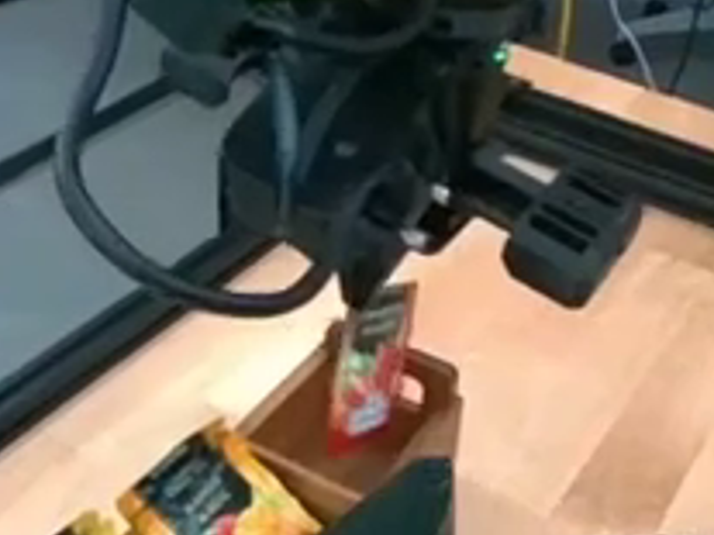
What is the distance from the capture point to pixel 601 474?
0.559m

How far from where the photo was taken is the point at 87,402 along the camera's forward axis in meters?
0.582

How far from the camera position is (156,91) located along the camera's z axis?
254.6 centimetres

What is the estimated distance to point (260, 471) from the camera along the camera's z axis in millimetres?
484

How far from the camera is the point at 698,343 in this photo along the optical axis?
649 millimetres

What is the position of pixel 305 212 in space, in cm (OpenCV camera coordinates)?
(-1.5, -1.6, 34.3)

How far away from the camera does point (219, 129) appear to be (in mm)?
2416

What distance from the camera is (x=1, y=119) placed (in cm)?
240.0

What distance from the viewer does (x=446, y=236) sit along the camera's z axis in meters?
0.407

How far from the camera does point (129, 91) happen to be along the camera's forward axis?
2.539 metres
